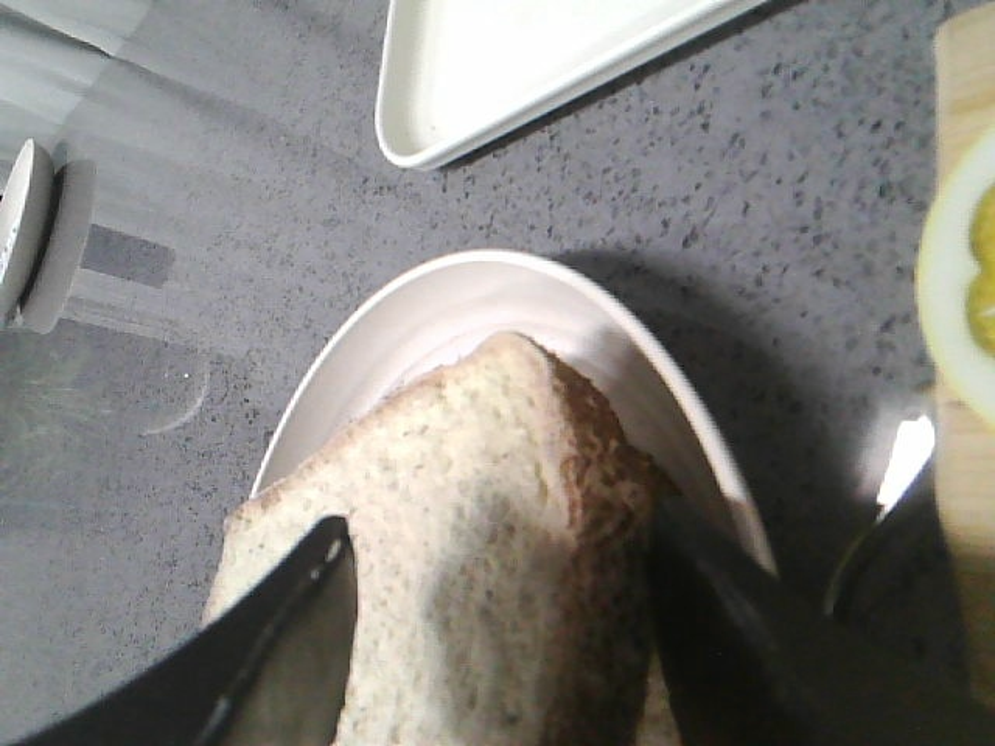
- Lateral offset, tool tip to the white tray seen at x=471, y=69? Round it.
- Probably 1 centimeter left.
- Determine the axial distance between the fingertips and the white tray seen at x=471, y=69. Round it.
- About 18 centimeters, forward only.
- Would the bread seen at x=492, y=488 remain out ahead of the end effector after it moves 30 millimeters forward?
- No.
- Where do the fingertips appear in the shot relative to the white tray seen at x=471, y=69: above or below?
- The fingertips appear below the white tray seen at x=471, y=69 in the shot.
